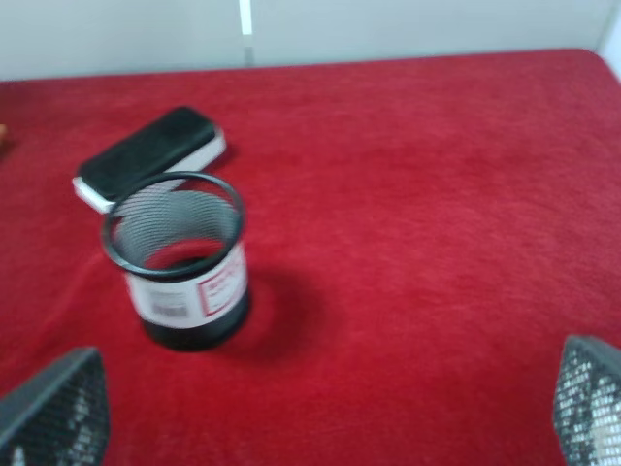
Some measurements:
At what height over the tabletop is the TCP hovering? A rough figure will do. I'd estimate 261 mm.
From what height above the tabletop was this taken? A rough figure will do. It's 371 mm up.
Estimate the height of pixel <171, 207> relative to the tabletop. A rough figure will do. It's 70 mm up.
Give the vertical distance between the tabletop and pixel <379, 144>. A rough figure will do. It's 0 mm up.
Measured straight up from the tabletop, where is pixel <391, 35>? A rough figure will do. It's 22 mm up.
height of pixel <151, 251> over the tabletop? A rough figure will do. It's 39 mm up.
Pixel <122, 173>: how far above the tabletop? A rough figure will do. It's 32 mm up.
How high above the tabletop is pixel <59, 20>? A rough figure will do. Its height is 59 mm.
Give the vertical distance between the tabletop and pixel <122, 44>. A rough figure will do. It's 29 mm up.
